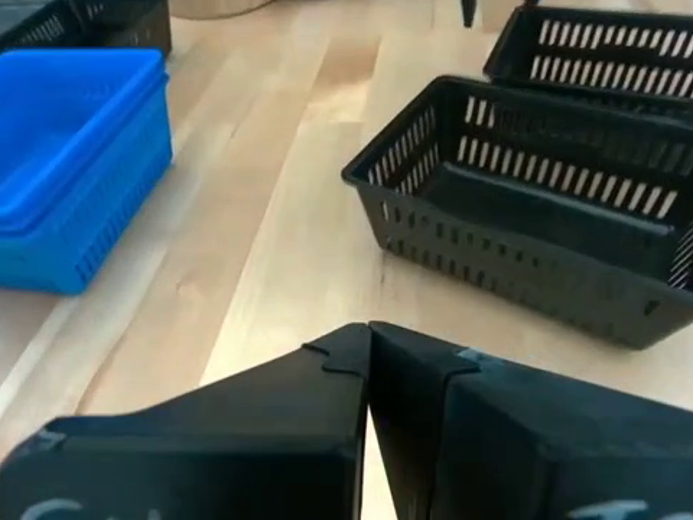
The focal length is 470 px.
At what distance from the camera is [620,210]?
0.911ft

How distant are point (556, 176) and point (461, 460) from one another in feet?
0.900

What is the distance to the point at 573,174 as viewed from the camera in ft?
0.930

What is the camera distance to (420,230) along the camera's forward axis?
231 millimetres

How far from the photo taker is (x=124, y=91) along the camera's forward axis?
25.5 centimetres

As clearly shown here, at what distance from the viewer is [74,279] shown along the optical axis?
0.240 metres

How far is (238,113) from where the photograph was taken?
1.268 ft

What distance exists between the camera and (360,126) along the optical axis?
0.362 metres

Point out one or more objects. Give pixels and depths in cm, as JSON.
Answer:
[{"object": "black baskets", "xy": [552, 217], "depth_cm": 27.8}]

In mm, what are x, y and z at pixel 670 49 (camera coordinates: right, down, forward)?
(236, -153, 351)

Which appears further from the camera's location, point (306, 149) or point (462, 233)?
point (306, 149)

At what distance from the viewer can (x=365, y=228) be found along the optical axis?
0.918ft

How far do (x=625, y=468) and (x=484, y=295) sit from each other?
0.211 meters

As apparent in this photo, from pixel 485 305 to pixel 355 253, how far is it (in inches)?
2.96

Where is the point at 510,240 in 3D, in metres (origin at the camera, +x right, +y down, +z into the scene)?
(0.070, -0.008, 0.203)

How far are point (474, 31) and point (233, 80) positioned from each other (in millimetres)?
250

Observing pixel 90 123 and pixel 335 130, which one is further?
pixel 335 130

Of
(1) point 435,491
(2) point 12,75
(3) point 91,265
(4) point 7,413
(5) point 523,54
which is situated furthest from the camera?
(5) point 523,54
